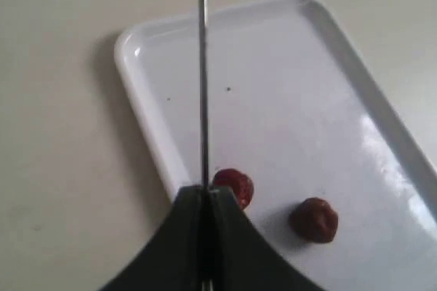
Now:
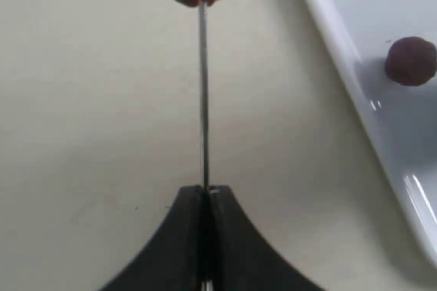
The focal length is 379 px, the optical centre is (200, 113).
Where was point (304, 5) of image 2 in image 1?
[143, 135]
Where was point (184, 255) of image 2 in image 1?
on the gripper
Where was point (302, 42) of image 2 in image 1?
[139, 171]
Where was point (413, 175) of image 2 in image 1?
out of view
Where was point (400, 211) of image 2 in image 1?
out of view
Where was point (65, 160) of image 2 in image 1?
out of view
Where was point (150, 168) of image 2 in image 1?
out of view
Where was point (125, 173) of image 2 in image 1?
out of view
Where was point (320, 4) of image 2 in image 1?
[155, 135]
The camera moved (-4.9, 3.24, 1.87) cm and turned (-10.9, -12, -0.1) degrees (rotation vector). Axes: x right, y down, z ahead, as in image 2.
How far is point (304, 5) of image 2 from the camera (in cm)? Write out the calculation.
In image 1: (143, 135)
Lens distortion: small
With the camera's turn undone = (143, 135) rotated by (10.9, 12, 0.1) degrees = (223, 62)
Parallax in x = 223 − 304 = -81 px
Pixels from centre = 223 − 200 = 23 px
Depth = (focal length × move right − pixels from centre × move ahead) ÷ parallax = (379 × (-4.9) − 23 × 1.87) ÷ (-81) = (-1857.1 − 43.01) ÷ (-81) = -1900.11 ÷ (-81) = 23.5 cm
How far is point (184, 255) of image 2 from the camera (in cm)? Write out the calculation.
In image 1: it moves with the camera, so can't triangulate
Depth by eye ≈ 7.8 cm
